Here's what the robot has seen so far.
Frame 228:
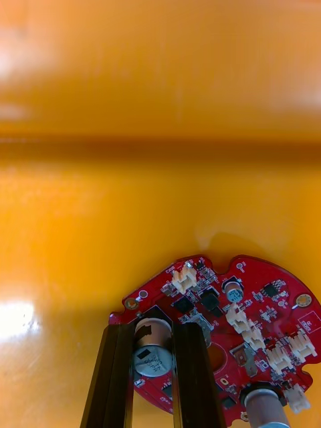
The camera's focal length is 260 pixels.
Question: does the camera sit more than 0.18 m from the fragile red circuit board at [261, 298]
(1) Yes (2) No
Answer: (2)

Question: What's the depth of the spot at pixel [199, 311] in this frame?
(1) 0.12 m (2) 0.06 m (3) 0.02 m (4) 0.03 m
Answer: (1)

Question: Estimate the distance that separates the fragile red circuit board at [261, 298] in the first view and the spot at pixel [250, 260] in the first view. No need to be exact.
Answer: 0.02 m

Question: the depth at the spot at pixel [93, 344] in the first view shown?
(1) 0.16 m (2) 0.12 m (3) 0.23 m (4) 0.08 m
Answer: (2)

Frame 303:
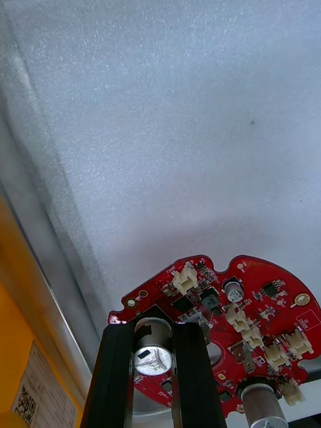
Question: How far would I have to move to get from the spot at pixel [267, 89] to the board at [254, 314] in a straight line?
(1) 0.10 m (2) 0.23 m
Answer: (1)

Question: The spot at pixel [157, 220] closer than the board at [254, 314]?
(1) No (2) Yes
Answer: (1)

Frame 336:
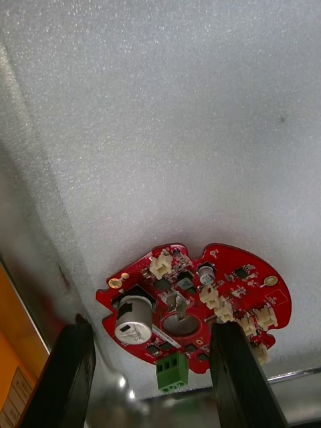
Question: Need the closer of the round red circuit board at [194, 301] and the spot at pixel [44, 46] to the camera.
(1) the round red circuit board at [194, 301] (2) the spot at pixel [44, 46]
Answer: (2)

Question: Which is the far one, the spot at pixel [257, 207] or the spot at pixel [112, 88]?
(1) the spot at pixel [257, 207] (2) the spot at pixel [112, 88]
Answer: (1)

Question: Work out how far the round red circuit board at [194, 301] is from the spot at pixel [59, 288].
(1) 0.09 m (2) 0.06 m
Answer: (2)

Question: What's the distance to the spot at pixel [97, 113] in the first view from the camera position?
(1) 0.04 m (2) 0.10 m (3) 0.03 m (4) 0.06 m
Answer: (2)

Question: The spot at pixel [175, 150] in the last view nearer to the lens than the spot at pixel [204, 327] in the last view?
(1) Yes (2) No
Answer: (1)

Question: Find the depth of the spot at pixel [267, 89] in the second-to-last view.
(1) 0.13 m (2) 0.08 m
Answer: (1)

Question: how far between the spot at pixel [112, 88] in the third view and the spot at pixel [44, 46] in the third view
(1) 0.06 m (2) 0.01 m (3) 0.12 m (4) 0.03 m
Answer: (4)

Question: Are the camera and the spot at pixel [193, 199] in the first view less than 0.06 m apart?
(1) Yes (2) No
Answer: (2)

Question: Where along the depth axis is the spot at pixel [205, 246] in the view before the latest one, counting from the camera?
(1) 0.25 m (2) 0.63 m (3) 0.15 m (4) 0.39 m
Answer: (3)

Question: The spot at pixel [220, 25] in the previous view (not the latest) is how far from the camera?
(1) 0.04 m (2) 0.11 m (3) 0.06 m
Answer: (2)

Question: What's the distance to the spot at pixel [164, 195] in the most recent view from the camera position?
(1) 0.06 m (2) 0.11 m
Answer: (2)

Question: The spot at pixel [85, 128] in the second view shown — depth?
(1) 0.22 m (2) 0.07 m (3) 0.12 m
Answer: (3)

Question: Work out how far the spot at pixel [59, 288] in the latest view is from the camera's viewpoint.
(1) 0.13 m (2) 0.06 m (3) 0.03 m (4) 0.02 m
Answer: (1)

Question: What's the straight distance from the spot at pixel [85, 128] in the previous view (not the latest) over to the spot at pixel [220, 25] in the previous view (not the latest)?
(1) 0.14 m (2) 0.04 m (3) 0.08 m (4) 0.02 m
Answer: (3)

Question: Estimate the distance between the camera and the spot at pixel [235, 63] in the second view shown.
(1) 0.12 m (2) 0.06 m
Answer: (1)

